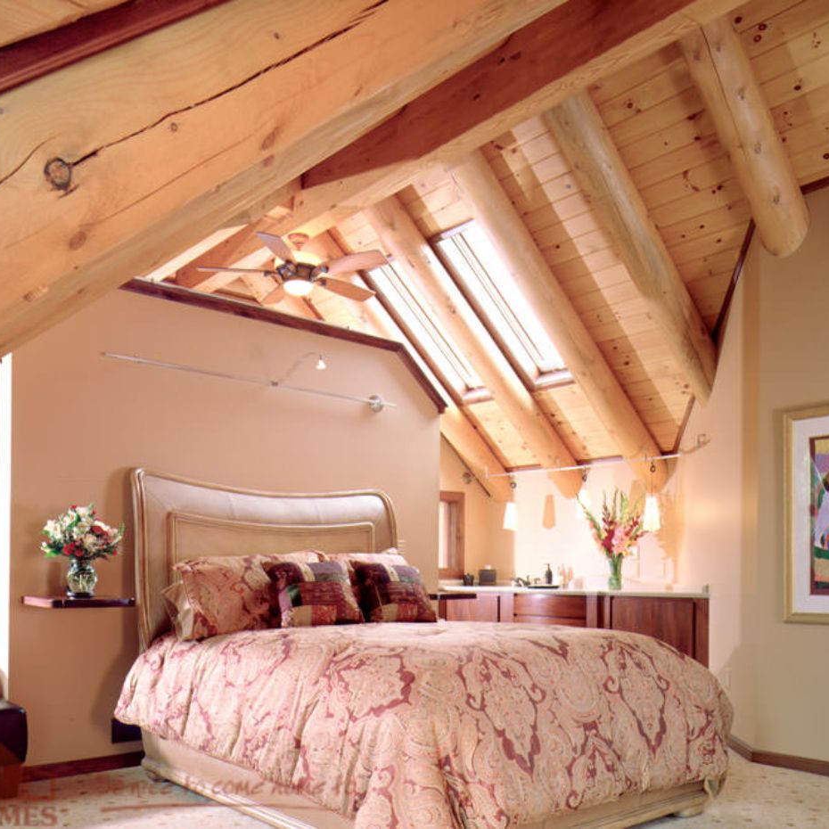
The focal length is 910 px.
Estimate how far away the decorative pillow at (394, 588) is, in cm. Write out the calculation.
Edge pixels: (359, 596), (430, 596)
Real span ≈ 34.8 cm
Span in pixels = 430 - 359 = 71 px
Depth = focal length * real span / span in pixels = 910 * 34.8 / 71 = 446.0 cm
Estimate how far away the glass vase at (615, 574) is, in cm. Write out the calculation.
Edge pixels: (616, 554), (614, 590)
Real span ≈ 26.4 cm
Span in pixels = sqrt((616 - 614)^2 + (590 - 554)^2) = 36 px
Depth = focal length * real span / span in pixels = 910 * 26.4 / 36 = 667.3 cm
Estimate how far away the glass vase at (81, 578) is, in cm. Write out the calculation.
Edge pixels: (81, 558), (81, 598)
Real span ≈ 17.7 cm
Span in pixels = 598 - 558 = 40 px
Depth = focal length * real span / span in pixels = 910 * 17.7 / 40 = 402.7 cm
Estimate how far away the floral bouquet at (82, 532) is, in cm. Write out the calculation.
Edge pixels: (41, 532), (123, 532)
Real span ≈ 36.2 cm
Span in pixels = 123 - 41 = 82 px
Depth = focal length * real span / span in pixels = 910 * 36.2 / 82 = 401.7 cm
